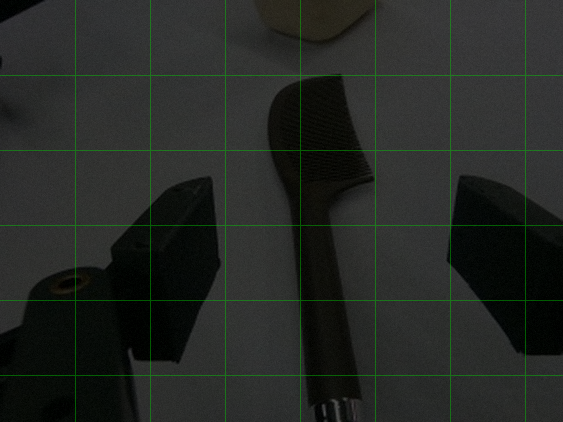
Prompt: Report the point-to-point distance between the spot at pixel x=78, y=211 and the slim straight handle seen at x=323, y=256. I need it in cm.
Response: 16.7 cm

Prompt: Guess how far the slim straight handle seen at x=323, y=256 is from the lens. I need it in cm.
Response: 16.8 cm

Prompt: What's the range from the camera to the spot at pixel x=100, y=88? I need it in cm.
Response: 33.5 cm

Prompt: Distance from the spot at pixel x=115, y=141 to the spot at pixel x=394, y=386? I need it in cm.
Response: 24.5 cm

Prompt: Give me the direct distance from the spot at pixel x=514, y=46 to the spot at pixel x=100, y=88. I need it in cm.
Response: 32.0 cm

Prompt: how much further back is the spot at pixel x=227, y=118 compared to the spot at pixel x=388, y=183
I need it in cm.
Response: 6.7 cm

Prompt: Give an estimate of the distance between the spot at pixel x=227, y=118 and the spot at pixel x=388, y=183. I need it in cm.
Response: 12.5 cm

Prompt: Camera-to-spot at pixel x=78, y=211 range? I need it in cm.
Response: 24.8 cm

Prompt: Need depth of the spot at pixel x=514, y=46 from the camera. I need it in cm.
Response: 23.7 cm

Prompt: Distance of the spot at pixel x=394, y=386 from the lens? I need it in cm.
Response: 14.2 cm

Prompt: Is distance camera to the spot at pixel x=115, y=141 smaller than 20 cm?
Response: No

